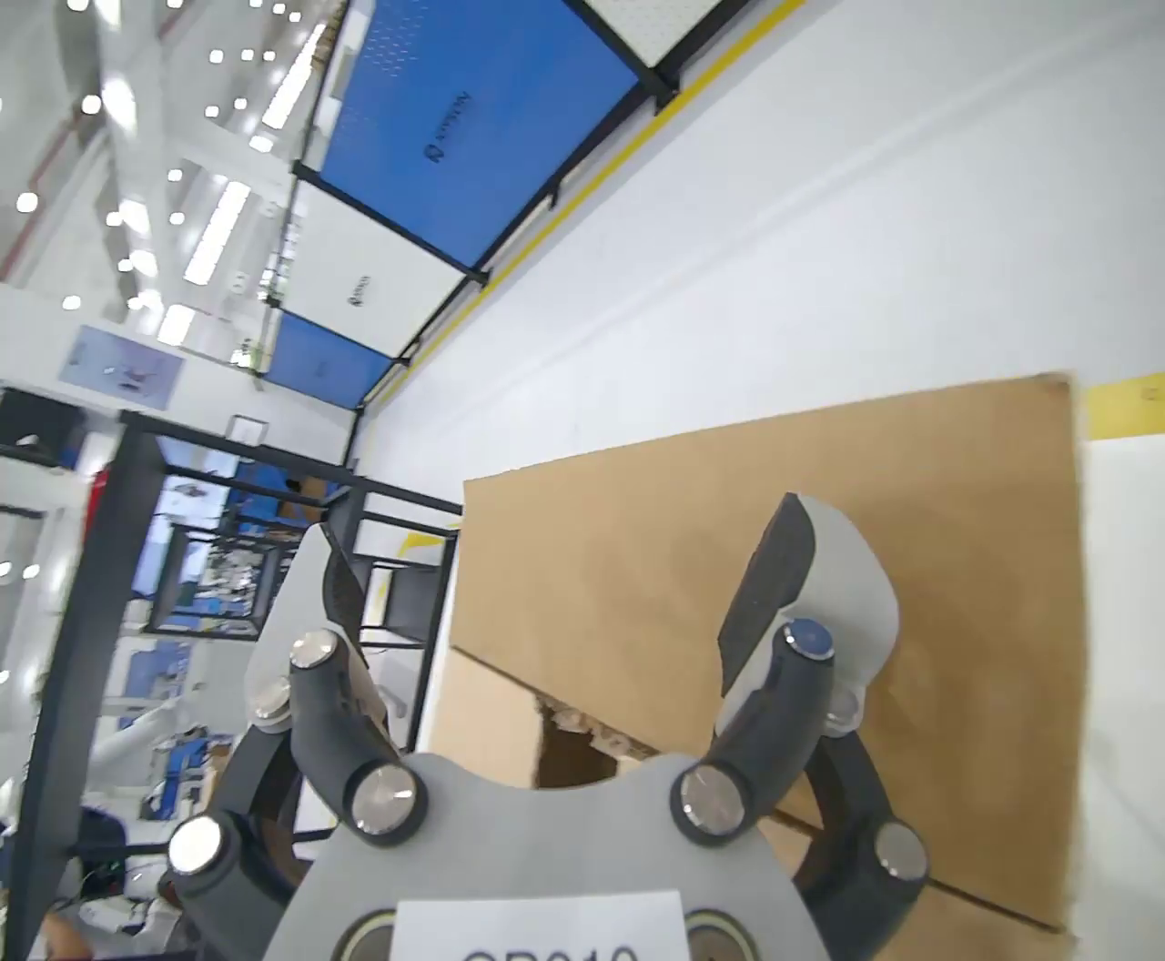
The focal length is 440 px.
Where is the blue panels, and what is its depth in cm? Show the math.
Location: (473, 128)
Edge pixels: (362, 46), (567, 167)
Size in the image = √((567 − 362)² + (167 − 46)²) = 238 px
True size ≈ 93.4 cm
Depth = focal length × true size ÷ size in the image = 440 × 93.4 ÷ 238 = 172.7 cm
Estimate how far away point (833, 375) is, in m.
0.907
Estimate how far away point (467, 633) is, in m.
0.276
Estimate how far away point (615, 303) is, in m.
1.586
